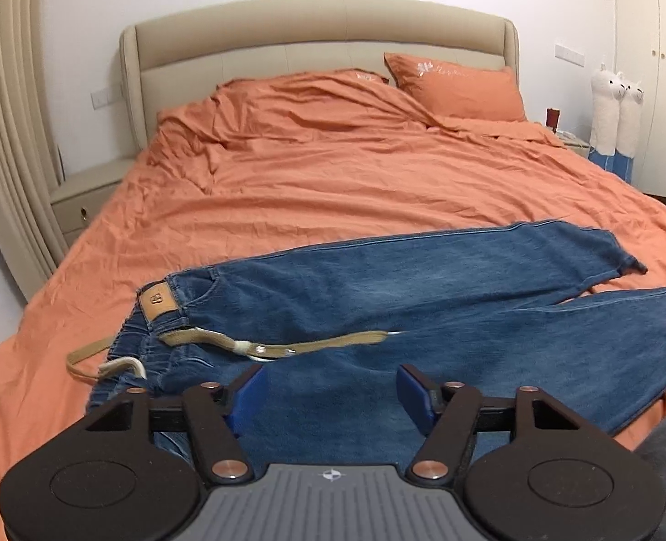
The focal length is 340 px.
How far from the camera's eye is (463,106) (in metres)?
1.215

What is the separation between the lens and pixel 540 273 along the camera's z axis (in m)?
0.468

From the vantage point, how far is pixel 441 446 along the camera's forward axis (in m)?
0.066

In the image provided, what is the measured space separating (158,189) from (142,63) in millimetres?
819

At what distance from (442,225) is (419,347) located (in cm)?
33.0

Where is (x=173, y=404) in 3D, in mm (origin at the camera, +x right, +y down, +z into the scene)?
(-47, 39, 86)

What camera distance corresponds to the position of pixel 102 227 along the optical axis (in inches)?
23.28

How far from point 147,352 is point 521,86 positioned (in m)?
2.090

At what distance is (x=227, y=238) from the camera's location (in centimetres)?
54.0

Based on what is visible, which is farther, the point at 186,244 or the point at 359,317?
the point at 186,244

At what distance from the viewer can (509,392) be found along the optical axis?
0.969 ft

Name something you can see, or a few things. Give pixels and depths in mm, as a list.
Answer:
- nightstand (87, 194): 1082 mm
- tan belt (284, 347): 351 mm
- orange bedspread (352, 189): 684 mm
- orange pillow (458, 88): 1211 mm
- beige headboard (320, 43): 1218 mm

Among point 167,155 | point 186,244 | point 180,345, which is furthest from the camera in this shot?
point 167,155

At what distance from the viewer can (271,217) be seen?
59.6 cm

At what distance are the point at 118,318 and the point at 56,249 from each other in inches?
42.89

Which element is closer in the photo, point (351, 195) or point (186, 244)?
point (186, 244)

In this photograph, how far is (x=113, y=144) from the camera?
4.224 feet

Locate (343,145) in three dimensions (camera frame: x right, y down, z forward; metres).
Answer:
(0.031, -0.354, 0.917)
